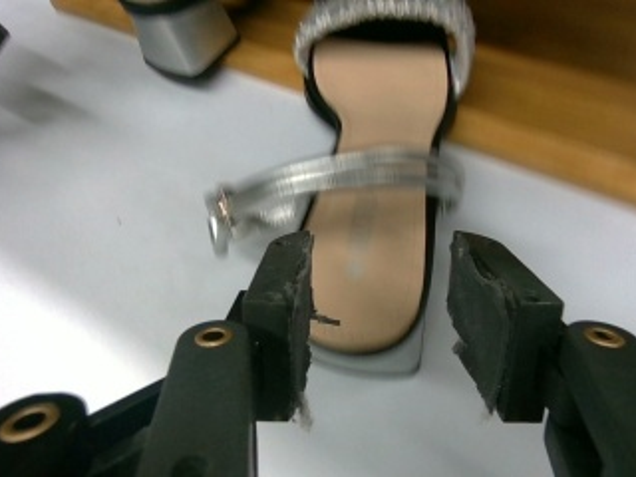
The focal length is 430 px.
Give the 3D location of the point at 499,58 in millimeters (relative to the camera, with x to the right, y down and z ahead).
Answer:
(111, -110, 257)

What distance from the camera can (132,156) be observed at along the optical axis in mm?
267

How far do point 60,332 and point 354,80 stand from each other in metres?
0.194

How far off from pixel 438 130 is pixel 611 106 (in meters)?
0.107

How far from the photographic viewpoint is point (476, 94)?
0.804 ft

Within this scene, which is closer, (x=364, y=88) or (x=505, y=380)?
(x=505, y=380)

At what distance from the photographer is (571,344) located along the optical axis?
0.064m

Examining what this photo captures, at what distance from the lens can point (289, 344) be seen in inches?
2.86

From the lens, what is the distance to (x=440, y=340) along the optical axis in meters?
0.186

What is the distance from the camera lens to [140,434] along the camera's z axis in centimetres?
6.5

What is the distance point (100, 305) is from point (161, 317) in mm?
34

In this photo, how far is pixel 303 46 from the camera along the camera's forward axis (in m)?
0.239

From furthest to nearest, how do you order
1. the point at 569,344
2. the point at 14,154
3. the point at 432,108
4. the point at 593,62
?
the point at 14,154 > the point at 593,62 > the point at 432,108 > the point at 569,344

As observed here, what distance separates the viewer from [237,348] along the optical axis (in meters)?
0.066

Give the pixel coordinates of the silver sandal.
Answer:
[374,187]

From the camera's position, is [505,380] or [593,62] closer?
[505,380]

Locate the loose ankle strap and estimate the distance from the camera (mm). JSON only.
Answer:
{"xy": [340, 179], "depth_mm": 171}

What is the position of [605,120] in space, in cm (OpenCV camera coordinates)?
(15.5, -6.4, 22.3)

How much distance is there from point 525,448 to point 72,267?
230 millimetres
